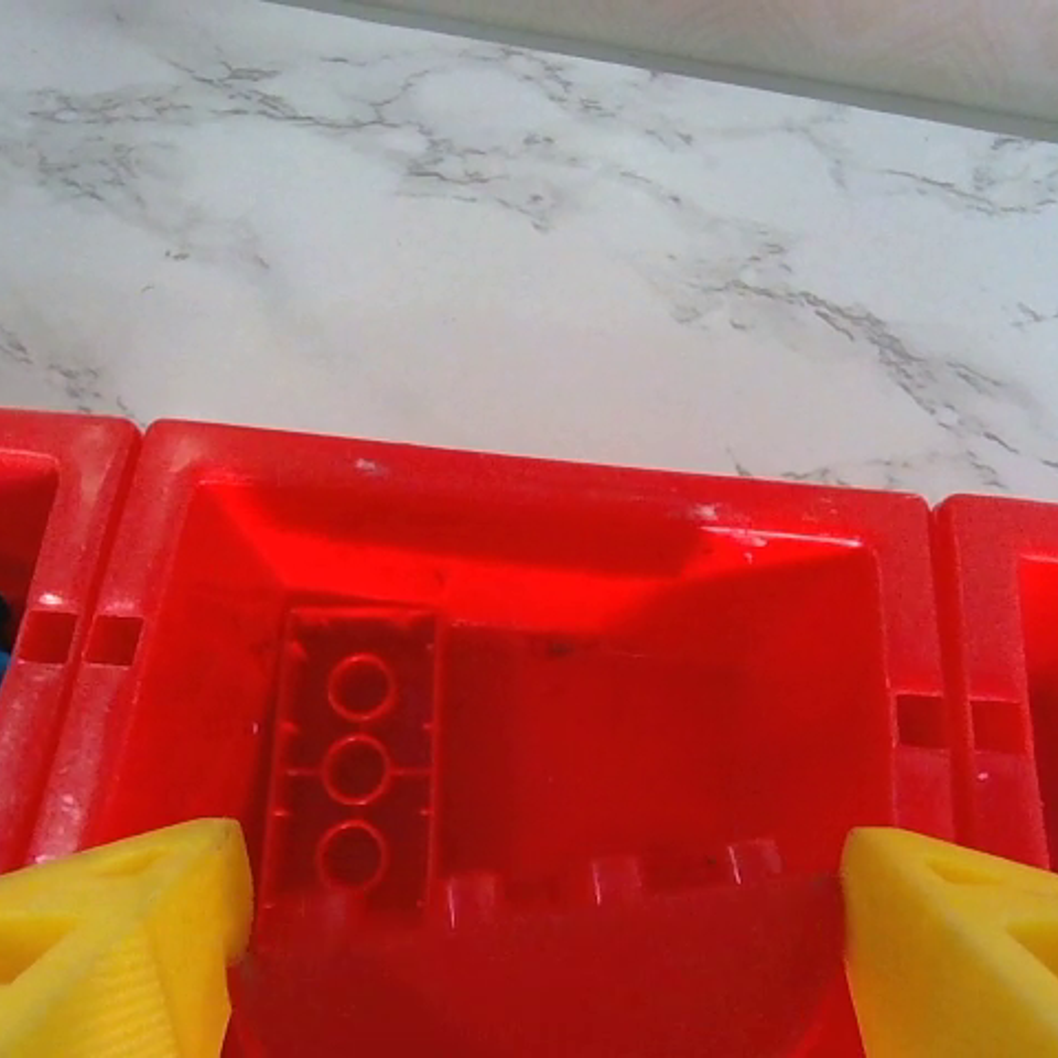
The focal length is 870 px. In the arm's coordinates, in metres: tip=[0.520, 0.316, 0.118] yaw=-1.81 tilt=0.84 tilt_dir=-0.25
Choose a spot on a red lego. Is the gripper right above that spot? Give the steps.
Red lego: pixel (358, 750)
Going straight down, the gripper lands at: (545, 871)
Offset right in the picture ≈ -0.036 m
Offset up in the picture ≈ 0.024 m
Picture right, in the arm's axes = (cos(yaw), sin(yaw)) = (cos(-1.81), sin(-1.81)) = (-0.237, -0.972)
Picture up, in the arm's axes = (-sin(yaw), cos(yaw)) = (0.972, -0.237)
Move = offset right · picture right + offset up · picture up = -0.036 · (-0.237, -0.972) + 0.024 · (0.972, -0.237) = (0.032, 0.029) m
Target = tip + move = (0.520, 0.316) + (0.032, 0.029) = (0.552, 0.345) m
Length of the move = √(0.032² + 0.029²) = 0.043 m
Lined up (within 0.02 m)? 0.043 ≥ 0.02, so no
